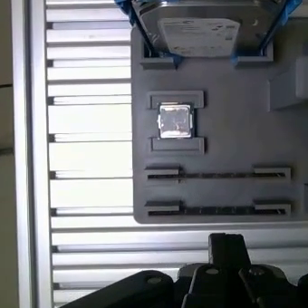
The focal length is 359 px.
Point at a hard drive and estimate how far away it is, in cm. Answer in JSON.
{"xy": [205, 25], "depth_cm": 26.3}
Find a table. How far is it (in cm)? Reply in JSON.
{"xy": [84, 49], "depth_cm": 37.6}
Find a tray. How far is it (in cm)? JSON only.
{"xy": [247, 140], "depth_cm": 36.8}
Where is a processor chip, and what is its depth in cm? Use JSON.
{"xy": [175, 120], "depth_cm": 35.7}
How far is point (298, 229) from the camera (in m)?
0.378
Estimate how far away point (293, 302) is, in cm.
9.6
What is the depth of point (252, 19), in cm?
25.3
